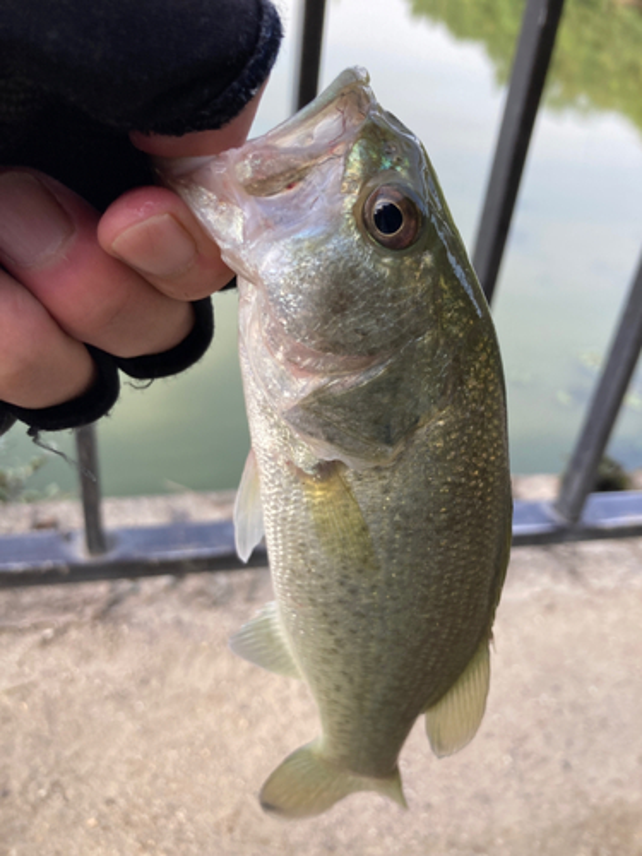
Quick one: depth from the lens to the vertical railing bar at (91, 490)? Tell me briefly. Close to 70.0 centimeters.
